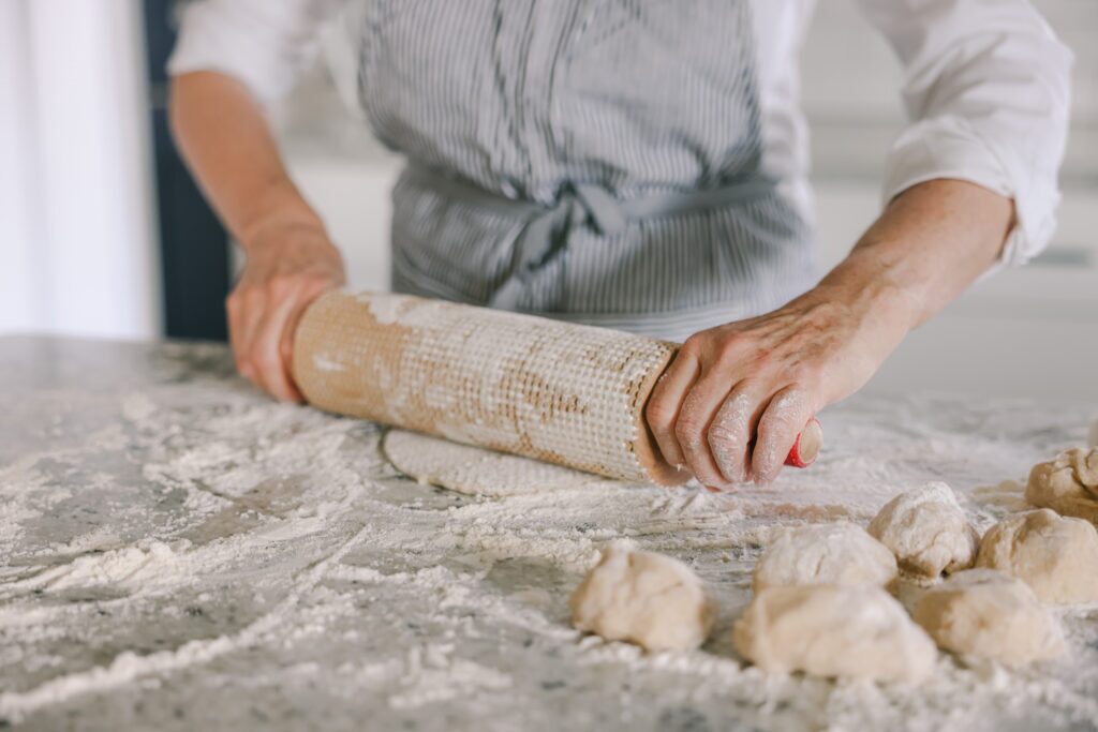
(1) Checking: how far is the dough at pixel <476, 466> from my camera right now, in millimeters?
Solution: 1110 millimeters
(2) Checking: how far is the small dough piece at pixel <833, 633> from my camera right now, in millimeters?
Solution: 826 millimeters
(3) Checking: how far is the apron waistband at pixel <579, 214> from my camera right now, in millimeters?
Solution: 1255 millimeters
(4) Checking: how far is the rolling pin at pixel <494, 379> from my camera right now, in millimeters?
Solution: 1101 millimeters
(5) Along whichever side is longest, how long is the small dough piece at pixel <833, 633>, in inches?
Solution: 3.9 inches
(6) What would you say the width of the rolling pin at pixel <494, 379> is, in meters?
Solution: 0.091 meters
